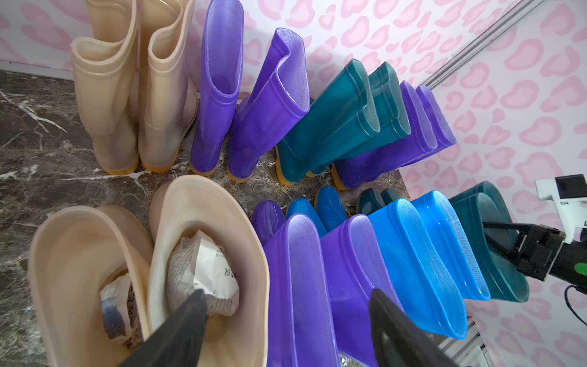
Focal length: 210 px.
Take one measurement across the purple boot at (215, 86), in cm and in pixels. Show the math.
Physical span: about 4.3 cm
Edge pixels: (200, 85), (239, 89)
Apparent span = sqrt((239 - 200)^2 + (89 - 85)^2) = 39 px
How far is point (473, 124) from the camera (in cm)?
66.3
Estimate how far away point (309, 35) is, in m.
0.495
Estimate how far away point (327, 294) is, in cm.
19.8
